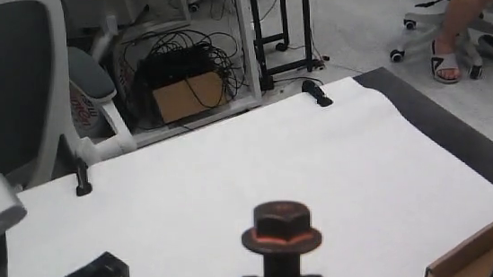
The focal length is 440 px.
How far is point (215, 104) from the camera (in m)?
1.970
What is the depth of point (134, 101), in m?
2.048
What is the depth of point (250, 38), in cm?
201.2
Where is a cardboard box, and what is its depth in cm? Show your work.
Pixel: (199, 93)
Edge pixels: (158, 107), (223, 85)
Size in the image = sqrt((223 - 158)^2 + (107 - 85)^2) = 69 px
Actual size ≈ 29.8 cm
Depth = focal length * actual size / size in the image = 440 * 29.8 / 69 = 190.0 cm
